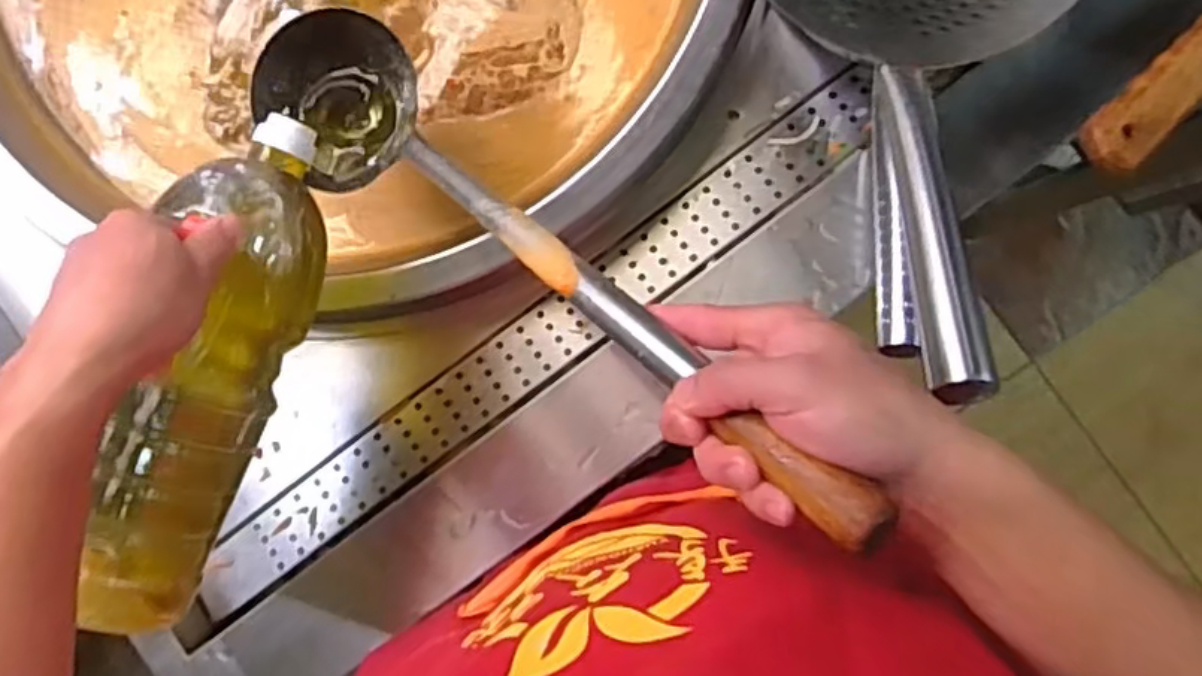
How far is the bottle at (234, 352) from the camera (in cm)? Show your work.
Opposite edges: (269, 115), (152, 632)
True size ≈ 31.5 cm
Apparent size = √((269 - 152)² + (632 - 115)²) = 530 px
Focal length ≈ 900 px
Depth = focal length × true size / apparent size = 900 × 31.5 / 530 = 53.5 cm
